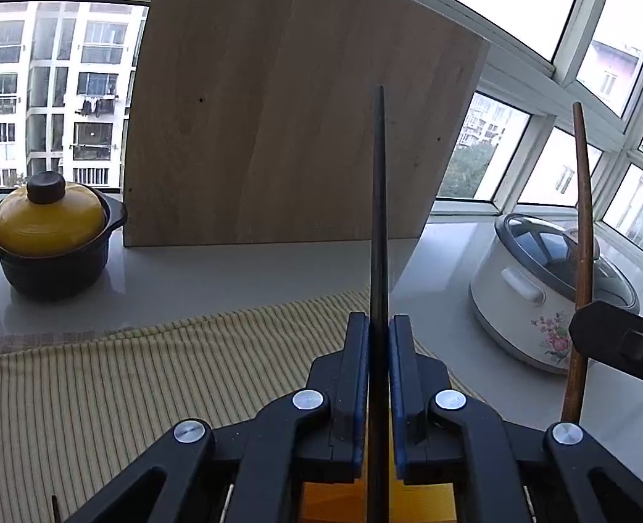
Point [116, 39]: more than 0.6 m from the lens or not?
No.
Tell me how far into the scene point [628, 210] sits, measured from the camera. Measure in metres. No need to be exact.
About 1.27 m.
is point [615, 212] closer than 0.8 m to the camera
No.
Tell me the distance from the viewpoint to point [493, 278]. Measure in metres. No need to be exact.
About 0.50 m.
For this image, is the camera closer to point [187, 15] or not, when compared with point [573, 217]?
Yes.
